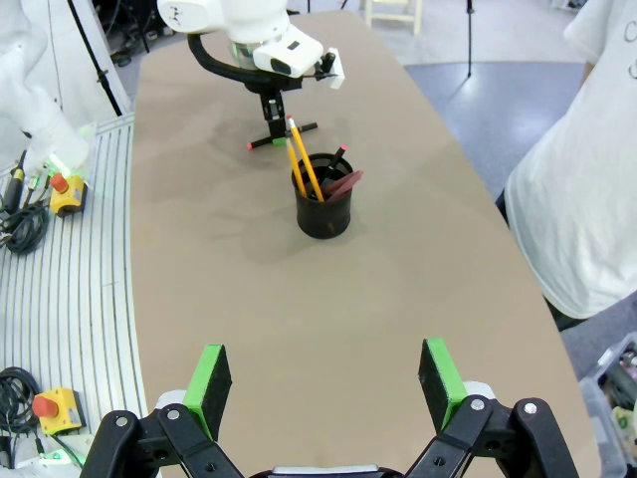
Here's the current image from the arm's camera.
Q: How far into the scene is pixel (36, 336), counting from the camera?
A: Roughly 59.6 cm
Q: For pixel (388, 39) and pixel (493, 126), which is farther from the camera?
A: Pixel (388, 39)
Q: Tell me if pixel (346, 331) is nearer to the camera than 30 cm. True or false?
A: False
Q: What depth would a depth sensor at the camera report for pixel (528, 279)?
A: Roughly 49.9 cm
